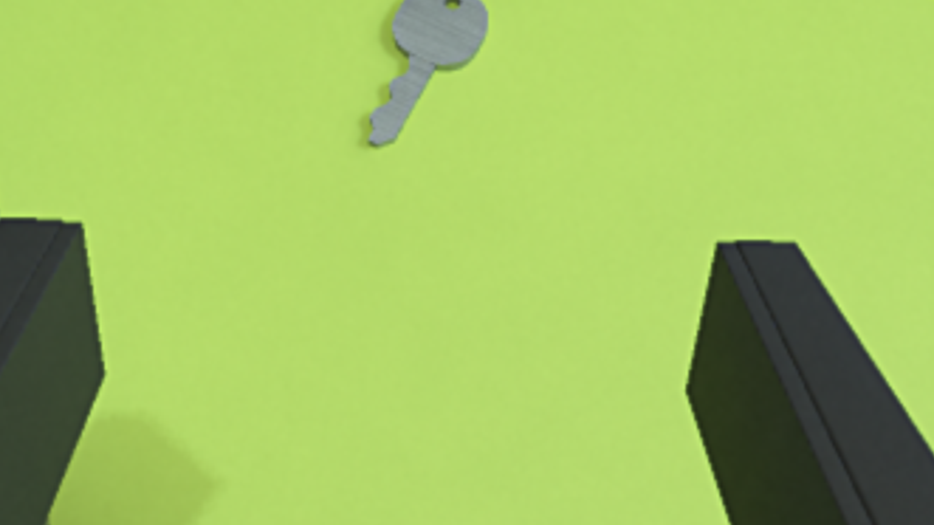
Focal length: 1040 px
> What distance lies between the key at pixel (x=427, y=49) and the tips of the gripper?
12.6 cm
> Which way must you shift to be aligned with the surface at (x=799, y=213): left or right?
right
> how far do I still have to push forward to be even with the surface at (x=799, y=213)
9.5 cm
